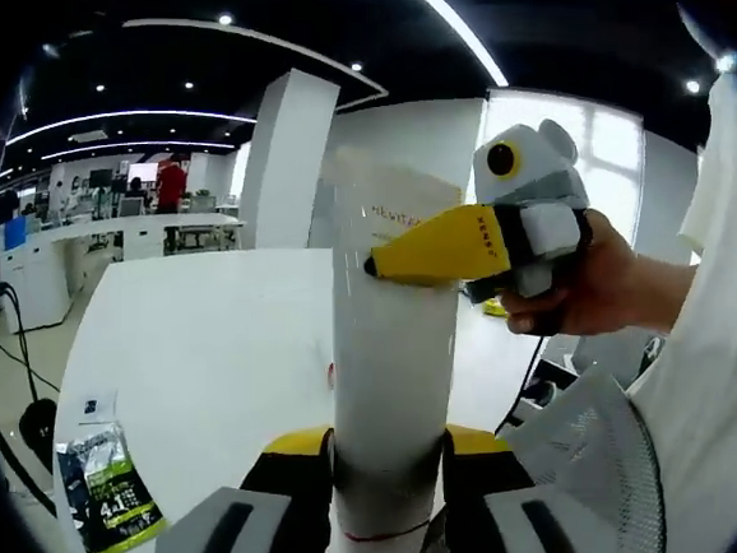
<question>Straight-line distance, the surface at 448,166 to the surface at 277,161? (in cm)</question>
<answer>186.1 cm.</answer>
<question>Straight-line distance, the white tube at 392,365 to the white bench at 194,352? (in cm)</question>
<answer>40.7 cm.</answer>
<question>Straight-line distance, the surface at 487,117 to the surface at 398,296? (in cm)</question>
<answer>305.7 cm.</answer>
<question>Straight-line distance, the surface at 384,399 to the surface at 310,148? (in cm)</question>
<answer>332.1 cm.</answer>
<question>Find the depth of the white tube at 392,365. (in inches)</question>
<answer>3.3 in.</answer>
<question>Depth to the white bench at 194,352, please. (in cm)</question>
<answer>35.6 cm.</answer>
